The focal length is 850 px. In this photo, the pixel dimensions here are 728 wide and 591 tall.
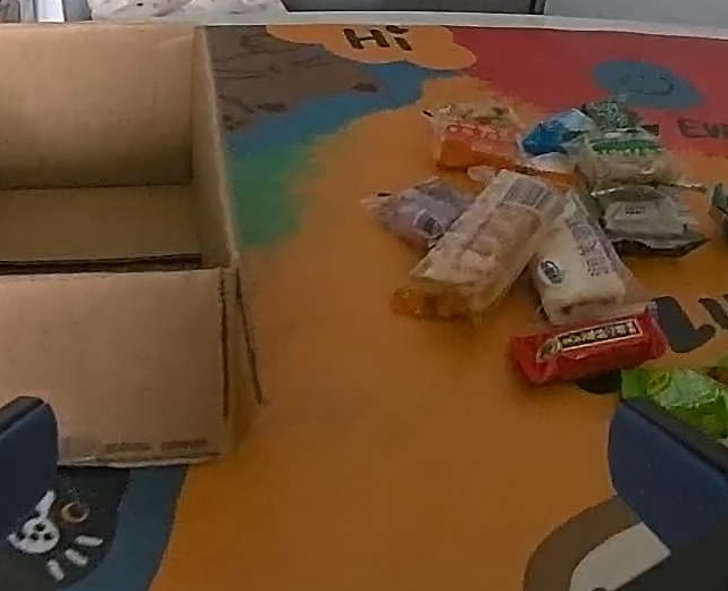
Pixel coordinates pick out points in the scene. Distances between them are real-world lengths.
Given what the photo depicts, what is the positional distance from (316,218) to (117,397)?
20.1cm

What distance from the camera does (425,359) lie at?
0.39m

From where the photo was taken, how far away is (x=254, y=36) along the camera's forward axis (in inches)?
25.41

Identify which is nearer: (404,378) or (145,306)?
(145,306)

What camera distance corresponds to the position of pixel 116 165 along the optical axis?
0.44 m

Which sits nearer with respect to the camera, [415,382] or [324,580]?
[324,580]

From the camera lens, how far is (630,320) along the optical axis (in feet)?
1.25

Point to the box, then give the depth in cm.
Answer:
[27, 217], 42.1 cm

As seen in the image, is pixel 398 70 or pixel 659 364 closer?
pixel 659 364

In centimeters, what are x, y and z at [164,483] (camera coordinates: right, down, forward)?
(-7.7, 7.4, 31.7)

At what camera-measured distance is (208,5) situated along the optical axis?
1.10 metres

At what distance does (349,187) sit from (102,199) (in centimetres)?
14.1

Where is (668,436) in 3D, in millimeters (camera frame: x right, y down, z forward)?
(47, 22, 124)

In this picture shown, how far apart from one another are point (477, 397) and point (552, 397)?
35 mm

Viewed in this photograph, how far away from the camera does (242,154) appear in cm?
50.4

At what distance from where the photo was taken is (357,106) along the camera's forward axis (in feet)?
1.86

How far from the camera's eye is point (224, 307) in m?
0.27

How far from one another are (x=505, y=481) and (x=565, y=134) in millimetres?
244
